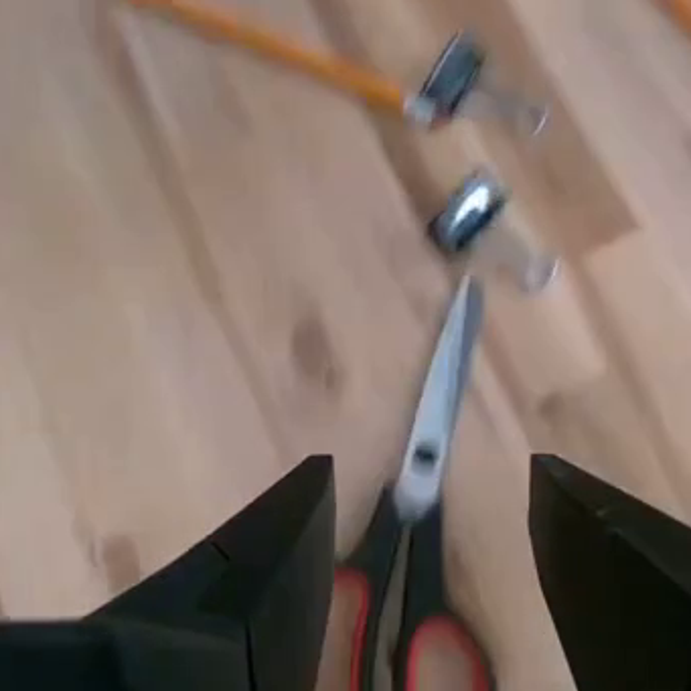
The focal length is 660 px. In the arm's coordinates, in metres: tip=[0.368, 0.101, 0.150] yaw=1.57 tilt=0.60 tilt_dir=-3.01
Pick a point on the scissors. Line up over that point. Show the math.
Scissors: at (410, 507)
Where the gripper would land: (443, 504)
Gap right in the image ≈ -0.013 m
Gap up in the image ≈ -0.001 m
Image right, in the arm's axes = (cos(yaw), sin(yaw)) = (cos(1.57), sin(1.57)) = (0.001, 1.000)
Image up, in the arm's axes = (-sin(yaw), cos(yaw)) = (-1.000, 0.001)
Move = gap right × image right + gap up × image up = -0.013 × (0.001, 1.000) + (-0.001) × (-1.000, 0.001) = (0.001, -0.013) m
Goal = tip + move = (0.368, 0.101) + (0.001, -0.013) = (0.369, 0.088) m
Distance to move = √(0.001² + (-0.013)²) = 0.013 m
Lined up before moving (within 0.02 m)? 0.013 < 0.02, so yes
